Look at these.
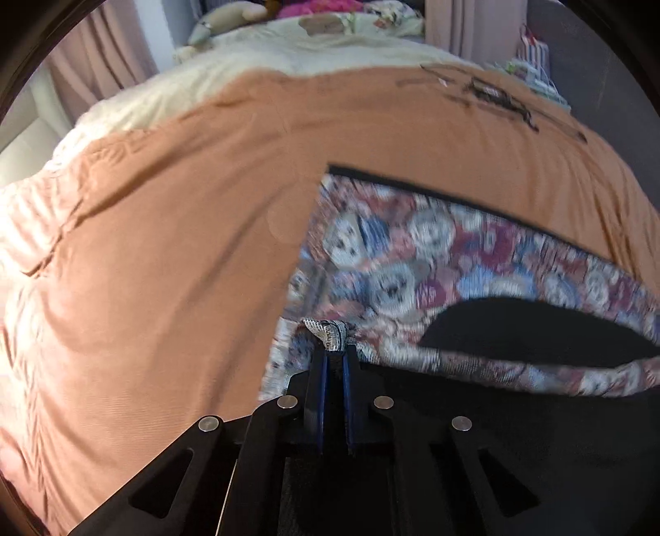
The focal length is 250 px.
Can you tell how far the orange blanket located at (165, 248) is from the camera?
I'd say 17.4 centimetres.
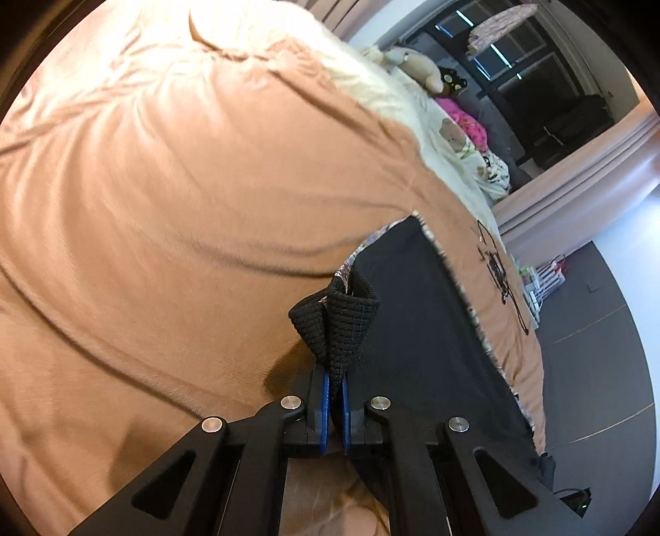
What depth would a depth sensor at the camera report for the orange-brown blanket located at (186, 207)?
I'd estimate 15.3 centimetres.
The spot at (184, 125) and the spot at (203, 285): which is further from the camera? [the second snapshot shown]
The spot at (184, 125) is farther.
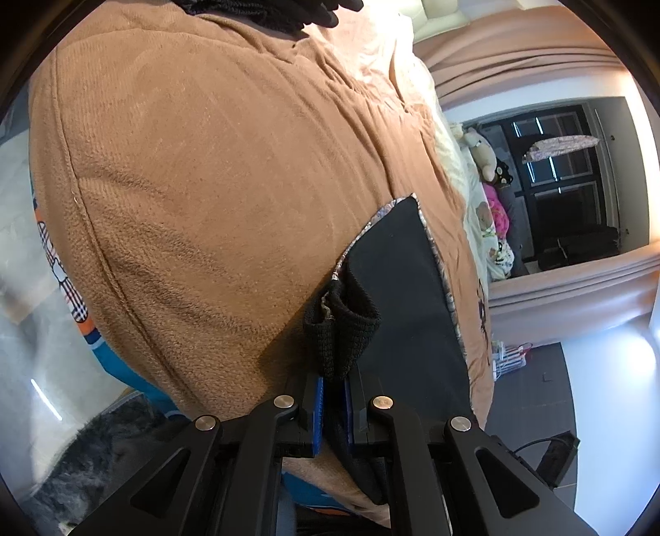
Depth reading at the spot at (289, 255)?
The depth is 13.0 centimetres.
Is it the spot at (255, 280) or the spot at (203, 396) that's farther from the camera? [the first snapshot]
The spot at (255, 280) is further.
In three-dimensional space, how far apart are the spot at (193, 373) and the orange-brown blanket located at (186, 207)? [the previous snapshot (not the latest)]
Looks like 11.4 centimetres.
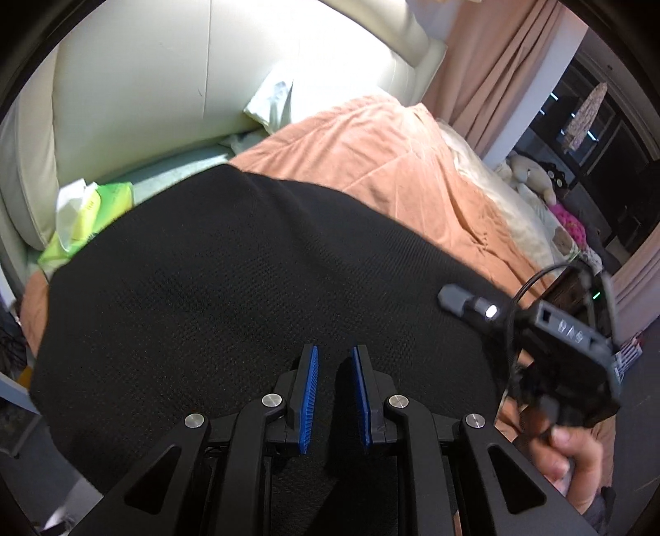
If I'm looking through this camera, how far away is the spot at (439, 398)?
The camera is 12.0 centimetres from the spot at (439, 398).
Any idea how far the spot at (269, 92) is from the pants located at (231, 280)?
I get 38.8 centimetres.
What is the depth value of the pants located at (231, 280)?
Looks like 11.8 centimetres.
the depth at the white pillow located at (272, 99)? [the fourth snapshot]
Looks like 33.3 centimetres.
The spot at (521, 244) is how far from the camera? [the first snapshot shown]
It's about 14.8 centimetres away.
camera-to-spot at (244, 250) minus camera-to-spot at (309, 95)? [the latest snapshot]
-21.0 centimetres, approximately.
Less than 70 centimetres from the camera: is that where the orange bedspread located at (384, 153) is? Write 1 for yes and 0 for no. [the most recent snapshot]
1
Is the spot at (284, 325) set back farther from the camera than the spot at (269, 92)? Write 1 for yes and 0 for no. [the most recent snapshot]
0
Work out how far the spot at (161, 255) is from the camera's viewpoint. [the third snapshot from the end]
Somewhere near 12.9 centimetres.
